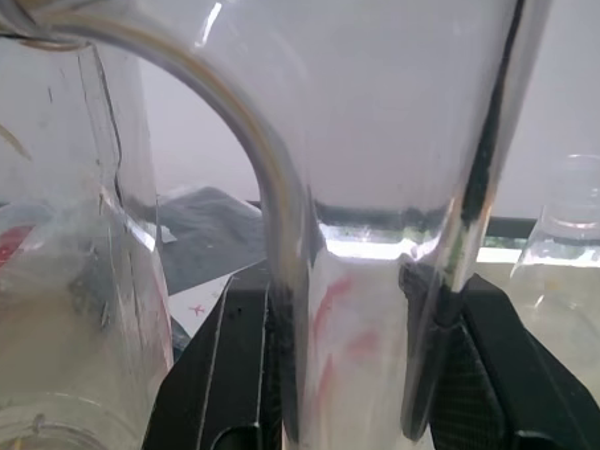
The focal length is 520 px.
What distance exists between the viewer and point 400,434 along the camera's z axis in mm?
75

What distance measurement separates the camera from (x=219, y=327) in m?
0.07

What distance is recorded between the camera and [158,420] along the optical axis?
0.06 meters

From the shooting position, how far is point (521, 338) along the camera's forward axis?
0.07 meters

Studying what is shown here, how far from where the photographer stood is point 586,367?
1.331 feet

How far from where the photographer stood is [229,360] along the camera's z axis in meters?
0.07
